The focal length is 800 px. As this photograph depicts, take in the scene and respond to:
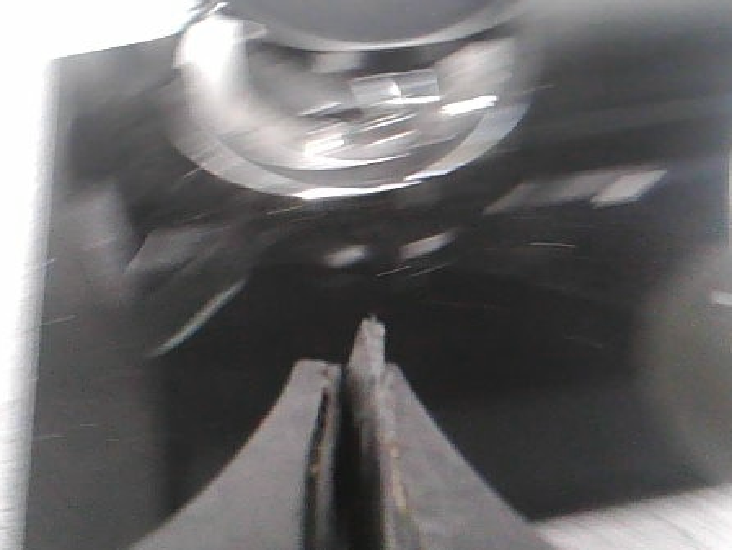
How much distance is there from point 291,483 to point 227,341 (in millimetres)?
250

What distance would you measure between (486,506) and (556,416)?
240mm

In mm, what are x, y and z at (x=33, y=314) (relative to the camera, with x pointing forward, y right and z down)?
(338, -140, 16)

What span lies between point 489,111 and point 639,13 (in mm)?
119

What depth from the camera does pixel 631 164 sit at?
385 millimetres

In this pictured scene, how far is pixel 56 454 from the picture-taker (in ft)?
0.978

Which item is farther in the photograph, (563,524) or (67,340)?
(67,340)

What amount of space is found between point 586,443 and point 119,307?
19.5 cm

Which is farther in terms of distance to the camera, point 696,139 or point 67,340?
point 696,139

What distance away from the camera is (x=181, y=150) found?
1.282 ft

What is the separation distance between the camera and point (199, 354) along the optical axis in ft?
1.060

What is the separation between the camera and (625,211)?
36.8 centimetres

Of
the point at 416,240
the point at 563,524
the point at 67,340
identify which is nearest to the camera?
the point at 563,524

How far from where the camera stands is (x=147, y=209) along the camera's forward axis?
0.372m

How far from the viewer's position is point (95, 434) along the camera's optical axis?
0.303 metres

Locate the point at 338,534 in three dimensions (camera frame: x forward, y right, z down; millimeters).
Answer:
(94, -3, 30)

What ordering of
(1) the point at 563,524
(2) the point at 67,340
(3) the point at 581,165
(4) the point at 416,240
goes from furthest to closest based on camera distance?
1. (3) the point at 581,165
2. (4) the point at 416,240
3. (2) the point at 67,340
4. (1) the point at 563,524

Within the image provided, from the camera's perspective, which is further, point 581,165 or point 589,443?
point 581,165

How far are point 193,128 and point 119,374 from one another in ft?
0.459

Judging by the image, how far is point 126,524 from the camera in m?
0.282

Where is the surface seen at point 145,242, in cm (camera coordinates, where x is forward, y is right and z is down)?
(36.0, -9.9, -1.5)

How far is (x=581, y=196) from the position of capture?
37.4 cm

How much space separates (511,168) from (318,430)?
0.303 meters
